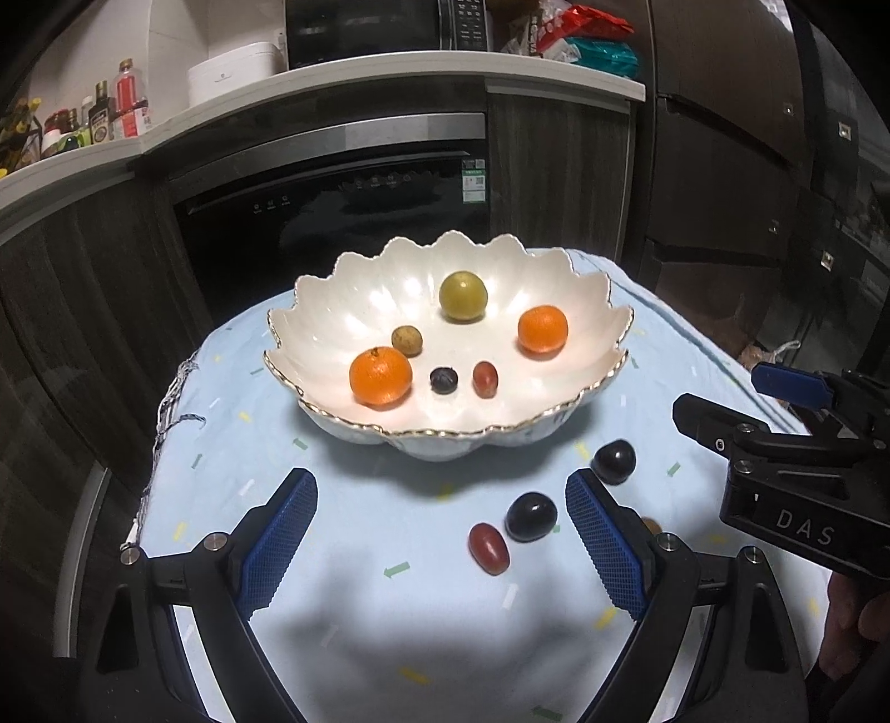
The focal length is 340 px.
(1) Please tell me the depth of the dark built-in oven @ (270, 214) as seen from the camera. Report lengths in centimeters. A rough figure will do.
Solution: 50 cm
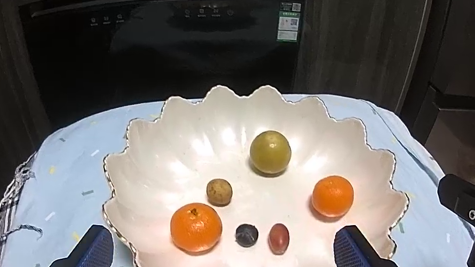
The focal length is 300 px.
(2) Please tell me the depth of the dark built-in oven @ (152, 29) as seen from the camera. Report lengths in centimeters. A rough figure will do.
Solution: 54 cm
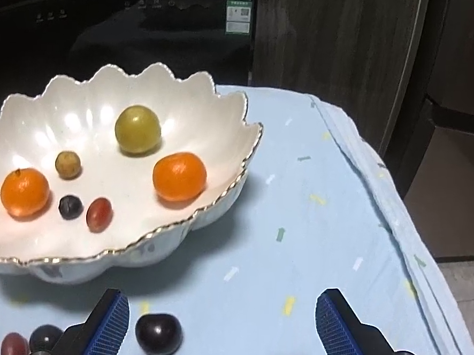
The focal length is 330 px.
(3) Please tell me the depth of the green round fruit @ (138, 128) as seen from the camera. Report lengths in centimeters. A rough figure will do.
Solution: 30 cm
